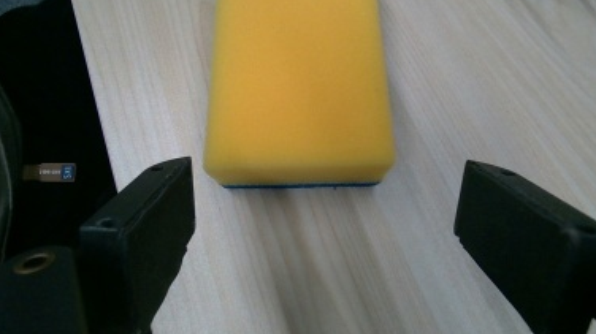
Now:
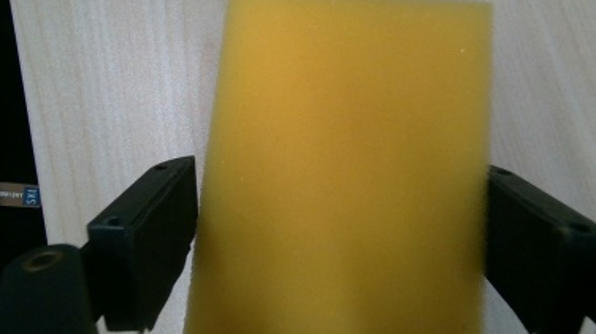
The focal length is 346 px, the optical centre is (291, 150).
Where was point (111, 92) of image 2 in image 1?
[142, 37]
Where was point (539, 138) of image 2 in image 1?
[432, 22]
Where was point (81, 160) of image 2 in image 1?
[124, 80]
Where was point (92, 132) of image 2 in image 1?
[131, 62]
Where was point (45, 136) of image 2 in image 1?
[97, 69]
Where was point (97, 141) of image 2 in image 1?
[134, 67]
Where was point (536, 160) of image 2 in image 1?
[433, 35]
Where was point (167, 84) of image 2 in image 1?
[179, 27]
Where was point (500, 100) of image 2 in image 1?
[402, 4]
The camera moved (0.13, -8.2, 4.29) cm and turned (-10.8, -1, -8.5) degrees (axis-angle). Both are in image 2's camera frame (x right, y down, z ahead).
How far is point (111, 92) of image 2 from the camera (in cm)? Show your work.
Same point in image 1: (142, 37)
Lens distortion: small
Corrected for the turn = (142, 37) rotated by (10.8, 1, 8.5) degrees = (161, -63)
Disparity in y = -63 - 92 = -155 px
Pixels from centre = -63 - 150 = -213 px
Depth = (focal length * move down - pixels from centre * move ahead) / disparity = (346 * (-8.2) - (-213) * 4.29) / (-155) = (-2837.2 - (-913.77)) / (-155) = -1923.43 / (-155) = 12.4 cm
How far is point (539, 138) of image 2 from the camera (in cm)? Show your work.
Same point in image 1: (432, 22)
Lens distortion: small
Corrected for the turn = (432, 22) rotated by (10.8, 1, 8.5) degrees = (476, -34)
Disparity in y = -34 - 138 = -172 px
Pixels from centre = -34 - 150 = -184 px
Depth = (focal length * move down - pixels from centre * move ahead) / disparity = (346 * (-8.2) - (-184) * 4.29) / (-172) = (-2837.2 - (-789.36)) / (-172) = -2047.84 / (-172) = 11.9 cm
